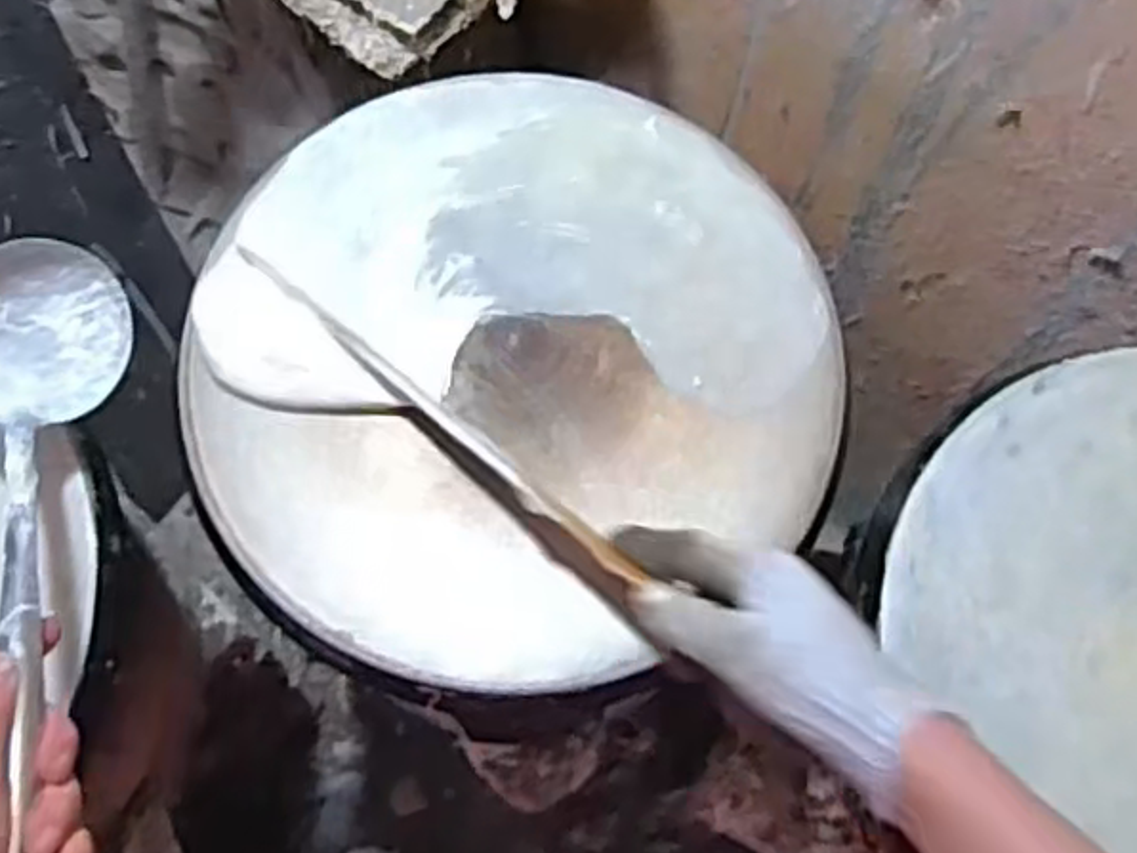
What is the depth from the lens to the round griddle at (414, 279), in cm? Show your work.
Opposite edges: (178, 383), (846, 383)
Actual size parallel to the image plane ≈ 39.7 cm
Apparent size = 846 - 178 = 668 px
Focal length ≈ 1210 px
Depth = focal length * actual size / apparent size = 1210 * 39.7 / 668 = 71.9 cm
